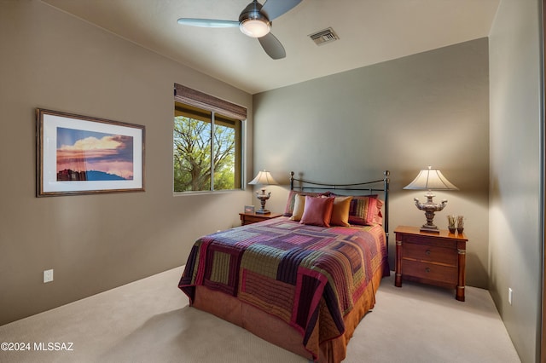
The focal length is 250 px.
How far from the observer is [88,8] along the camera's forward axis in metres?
2.40

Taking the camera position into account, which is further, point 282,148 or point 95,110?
point 282,148

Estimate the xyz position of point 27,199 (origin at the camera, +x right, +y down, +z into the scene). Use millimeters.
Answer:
(-2235, 167, 2248)

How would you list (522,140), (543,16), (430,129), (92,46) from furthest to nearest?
(430,129), (92,46), (522,140), (543,16)

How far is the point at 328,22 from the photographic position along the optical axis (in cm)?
257

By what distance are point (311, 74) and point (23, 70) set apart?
3.39 meters

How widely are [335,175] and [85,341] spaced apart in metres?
3.41

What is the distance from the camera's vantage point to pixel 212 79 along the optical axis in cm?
401

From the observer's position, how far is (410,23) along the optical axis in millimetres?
2590

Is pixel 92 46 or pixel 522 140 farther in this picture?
pixel 92 46

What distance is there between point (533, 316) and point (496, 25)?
2647 millimetres

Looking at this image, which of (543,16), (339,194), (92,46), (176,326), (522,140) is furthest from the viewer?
(339,194)

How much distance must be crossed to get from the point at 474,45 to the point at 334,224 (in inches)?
105

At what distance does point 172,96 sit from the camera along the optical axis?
11.3 ft

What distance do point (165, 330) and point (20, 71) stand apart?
8.57ft

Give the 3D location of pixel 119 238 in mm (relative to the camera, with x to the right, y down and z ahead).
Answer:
(-1803, 664, 2889)

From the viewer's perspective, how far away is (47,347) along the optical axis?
1.85m

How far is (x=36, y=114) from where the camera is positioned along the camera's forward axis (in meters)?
2.28

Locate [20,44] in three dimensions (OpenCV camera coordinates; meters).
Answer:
(-2.25, -1.22, 2.20)

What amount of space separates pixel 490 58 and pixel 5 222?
16.7ft

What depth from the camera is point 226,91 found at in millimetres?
4281

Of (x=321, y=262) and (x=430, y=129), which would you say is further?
(x=430, y=129)

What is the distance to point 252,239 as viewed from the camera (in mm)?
2344
